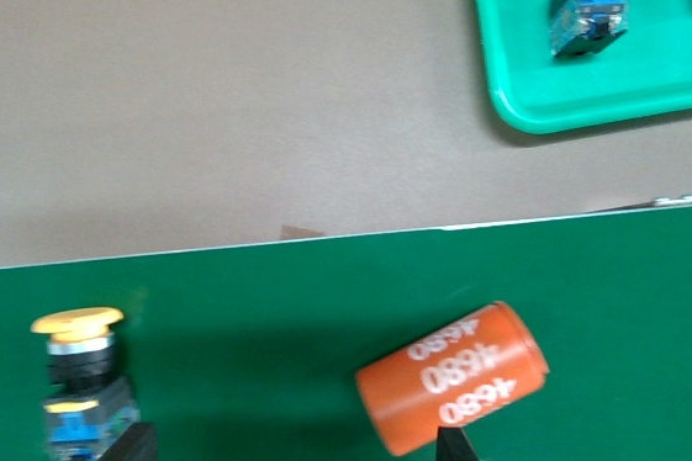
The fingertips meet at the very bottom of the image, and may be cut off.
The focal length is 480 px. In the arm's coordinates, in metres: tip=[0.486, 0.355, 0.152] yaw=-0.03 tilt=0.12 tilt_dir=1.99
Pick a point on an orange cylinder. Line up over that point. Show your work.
Orange cylinder: at (481, 363)
Spot straight below the gripper: (319, 378)
Error right in the picture ≈ 0.078 m
Error up in the picture ≈ 0.012 m
Picture right, in the arm's axes = (cos(yaw), sin(yaw)) = (cos(-0.03), sin(-0.03)) = (1.000, -0.030)
Picture up, in the arm's axes = (-sin(yaw), cos(yaw)) = (0.030, 1.000)
Move = error right × picture right + error up × picture up = 0.078 × (1.000, -0.030) + 0.012 × (0.030, 1.000) = (0.078, 0.010) m
New position = tip + move = (0.486, 0.355) + (0.078, 0.010) = (0.564, 0.365) m
Distance to move = √(0.078² + 0.010²) = 0.079 m
Lined up before moving (within 0.02 m)? 0.079 ≥ 0.02, so no
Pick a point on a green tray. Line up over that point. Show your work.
Green tray: at (663, 67)
Spot straight below the gripper: (319, 378)
Error right in the picture ≈ 0.221 m
Error up in the picture ≈ 0.183 m
Picture right, in the arm's axes = (cos(yaw), sin(yaw)) = (cos(-0.03), sin(-0.03)) = (1.000, -0.030)
Picture up, in the arm's axes = (-sin(yaw), cos(yaw)) = (0.030, 1.000)
Move = error right × picture right + error up × picture up = 0.221 × (1.000, -0.030) + 0.183 × (0.030, 1.000) = (0.226, 0.176) m
New position = tip + move = (0.486, 0.355) + (0.226, 0.176) = (0.712, 0.531) m
Distance to move = √(0.226² + 0.176²) = 0.286 m
Lined up before moving (within 0.02 m)? 0.286 ≥ 0.02, so no
